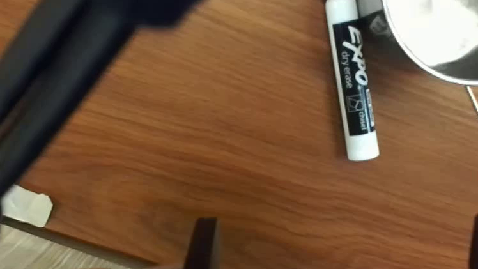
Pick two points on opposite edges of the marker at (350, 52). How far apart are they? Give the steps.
Actual size ≈ 1.8 cm
Endpoints: (331, 55), (362, 51)
Apparent size = √((362 - 331)² + (55 - 51)²) = 31 px
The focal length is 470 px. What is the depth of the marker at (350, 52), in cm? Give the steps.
Distance from the camera = focal length · actual size / apparent size = 470 · 1.8 / 31 = 27.3 cm
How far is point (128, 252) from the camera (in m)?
0.310
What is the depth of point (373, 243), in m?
0.315
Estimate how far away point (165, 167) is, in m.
0.298
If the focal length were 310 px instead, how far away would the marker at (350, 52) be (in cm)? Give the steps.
Distance from the camera = focal length · actual size / apparent size = 310 · 1.8 / 31 = 18.0 cm
